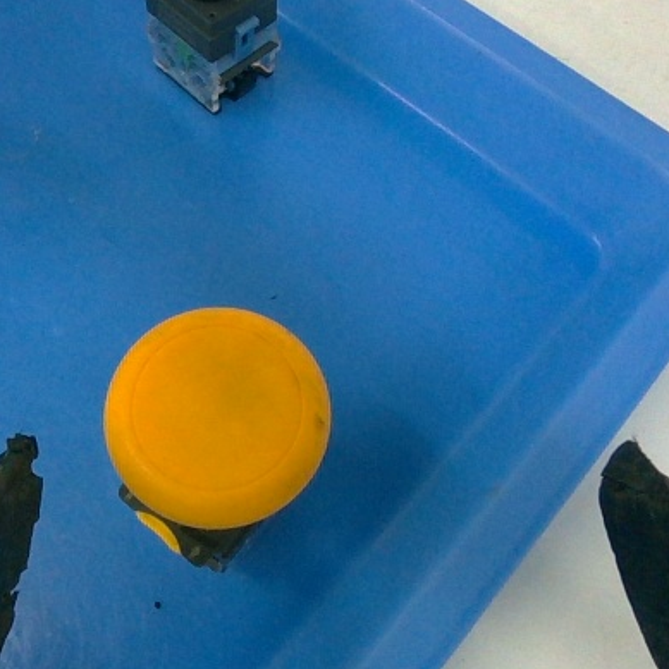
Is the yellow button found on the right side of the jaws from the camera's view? no
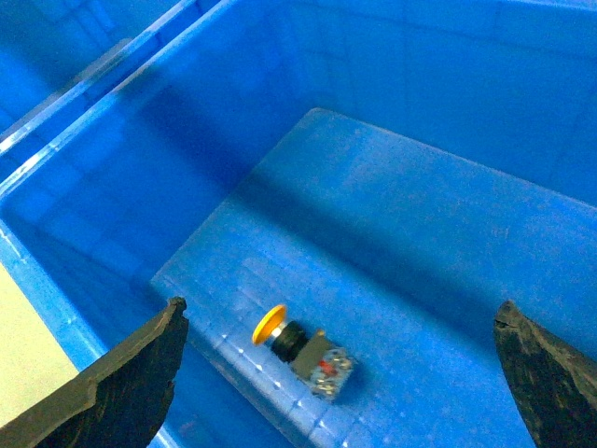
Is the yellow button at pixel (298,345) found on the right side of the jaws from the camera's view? no
